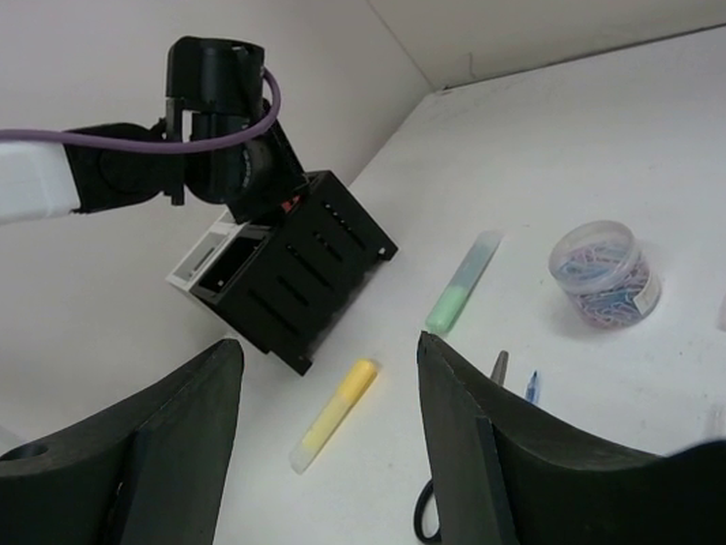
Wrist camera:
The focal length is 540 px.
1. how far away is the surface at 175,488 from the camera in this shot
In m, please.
0.090 m
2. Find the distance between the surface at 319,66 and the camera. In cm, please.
85.4 cm
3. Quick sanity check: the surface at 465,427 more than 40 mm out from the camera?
yes
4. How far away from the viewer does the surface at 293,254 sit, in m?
0.565 m
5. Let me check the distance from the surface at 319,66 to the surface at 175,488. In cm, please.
84.8 cm
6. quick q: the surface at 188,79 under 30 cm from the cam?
no
